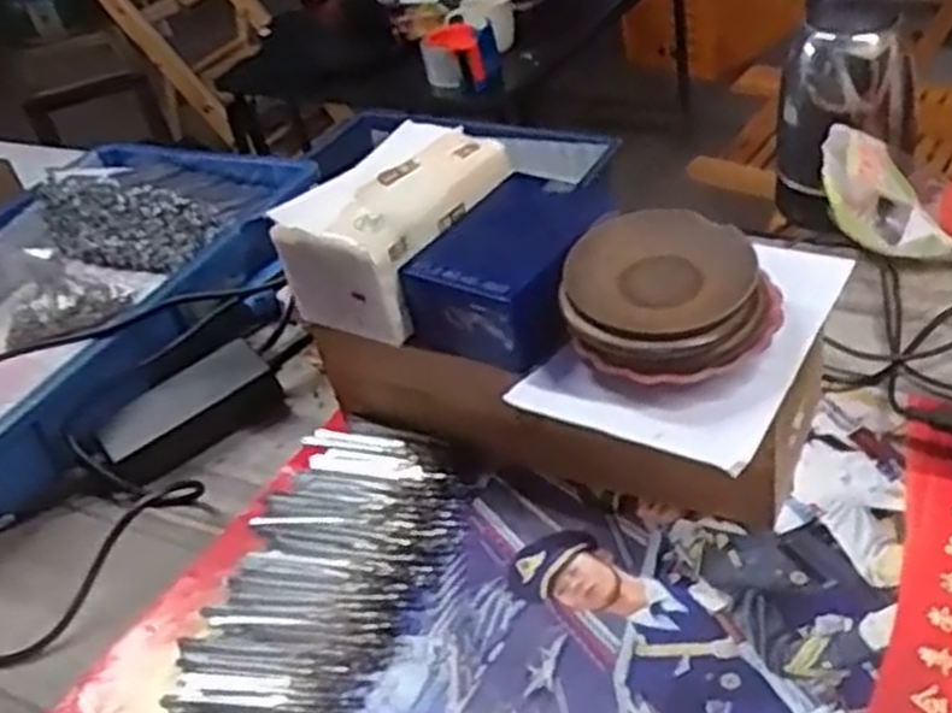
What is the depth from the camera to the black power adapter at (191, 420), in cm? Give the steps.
Edge pixels: (107, 460), (267, 364)
Real size across the line of sight ≈ 14.2 cm
Size in the image = sqrt((267 - 107)^2 + (460 - 364)^2) = 187 px
Focal length ≈ 950 px
Depth = focal length * real size / size in the image = 950 * 14.2 / 187 = 72.1 cm
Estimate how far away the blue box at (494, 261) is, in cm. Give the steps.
Edge pixels: (532, 177), (464, 357)
Real size across the line of sight ≈ 13.2 cm
Size in the image = sqrt((532 - 464)^2 + (357 - 177)^2) = 192 px
Depth = focal length * real size / size in the image = 950 * 13.2 / 192 = 65.3 cm
